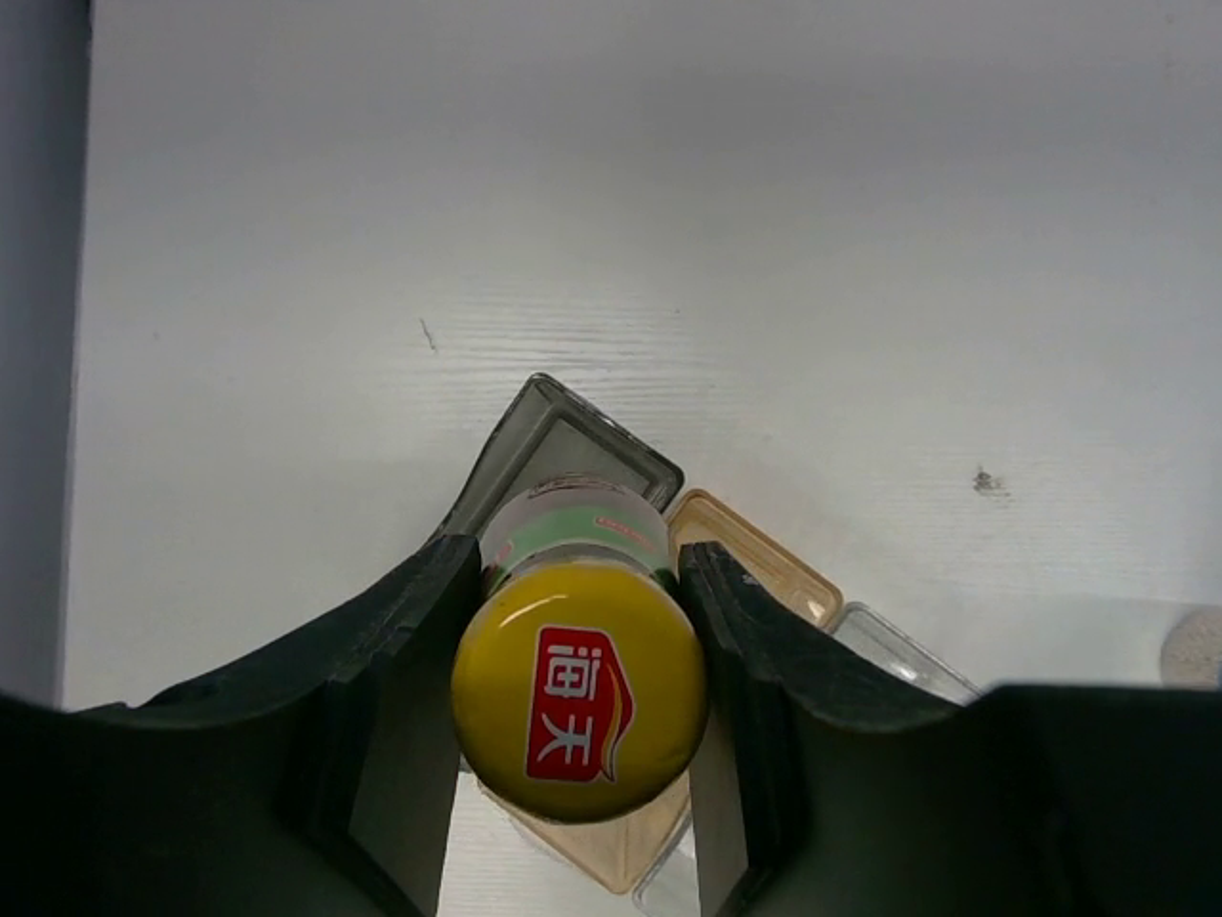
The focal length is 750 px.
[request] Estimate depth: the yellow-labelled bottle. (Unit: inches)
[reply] 4 inches.
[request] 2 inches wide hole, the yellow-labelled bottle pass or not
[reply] Yes.
